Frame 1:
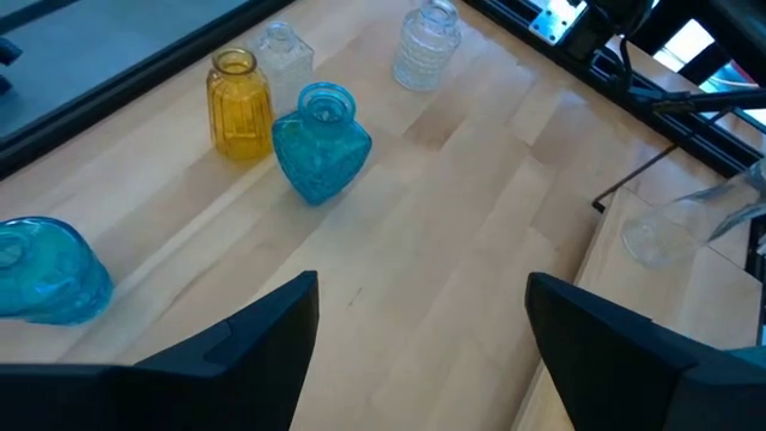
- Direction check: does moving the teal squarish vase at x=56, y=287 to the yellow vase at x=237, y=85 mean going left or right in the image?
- Right
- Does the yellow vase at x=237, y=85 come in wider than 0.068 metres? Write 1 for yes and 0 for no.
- 0
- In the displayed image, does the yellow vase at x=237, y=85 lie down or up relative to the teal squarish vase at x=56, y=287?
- Up
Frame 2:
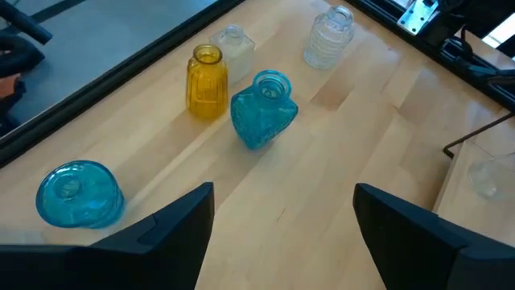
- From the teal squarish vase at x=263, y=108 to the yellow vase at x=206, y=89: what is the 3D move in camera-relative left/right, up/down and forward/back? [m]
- 0.078 metres left / 0.031 metres up / 0.035 metres forward
